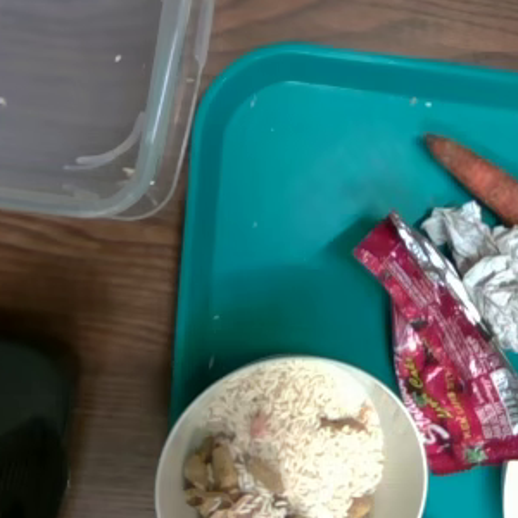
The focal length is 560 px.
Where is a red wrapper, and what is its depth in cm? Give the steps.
Pixel: (465, 394)
Opposite edges: (394, 214), (492, 463)
Apparent span = √((492 - 394)² + (463 - 214)²) = 268 px
Physical span ≈ 13.0 cm
Distance = focal length · physical span / apparent span = 560 · 13.0 / 268 = 27.2 cm
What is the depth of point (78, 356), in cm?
27.4
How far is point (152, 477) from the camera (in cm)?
28.5
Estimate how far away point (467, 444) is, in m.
0.273
